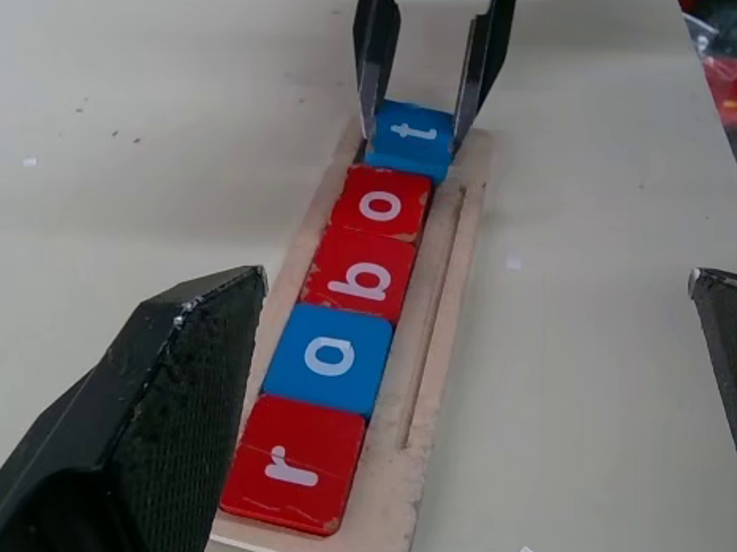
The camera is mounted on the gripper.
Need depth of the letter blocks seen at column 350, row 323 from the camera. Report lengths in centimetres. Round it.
Roughly 19 cm from the viewpoint.
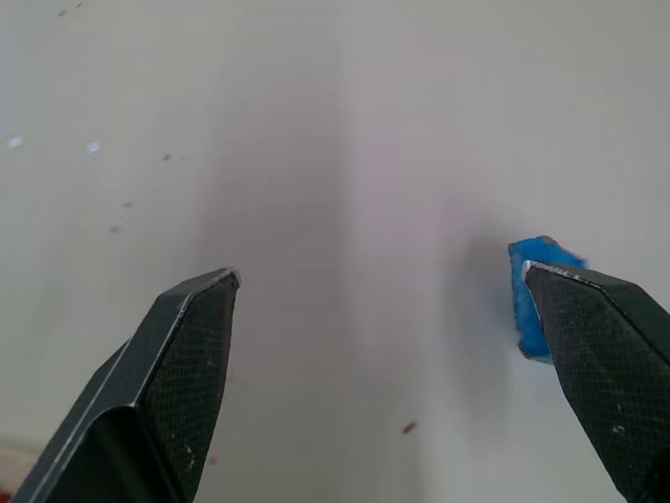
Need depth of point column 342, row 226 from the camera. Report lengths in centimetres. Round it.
Roughly 15 cm from the viewpoint.
